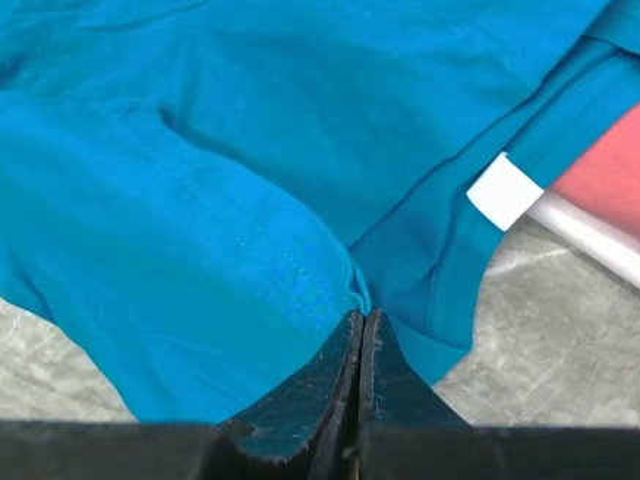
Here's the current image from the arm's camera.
**Question:** Find the difference in distance from the camera, the surface at (138, 51) versus the surface at (620, 35).
**Answer:** 5.1 centimeters

**Question:** i need the depth for the surface at (292, 188)
**Answer:** 26.5 centimeters

**Question:** What's the distance from my viewpoint to the surface at (221, 234)?
**Answer:** 22.1 centimeters

**Question:** Distance from the surface at (292, 188) to the surface at (110, 444)?
**Answer:** 23.3 centimeters

**Question:** What's the distance between the surface at (574, 38) and the surface at (221, 234)?
**Answer:** 15.0 centimeters

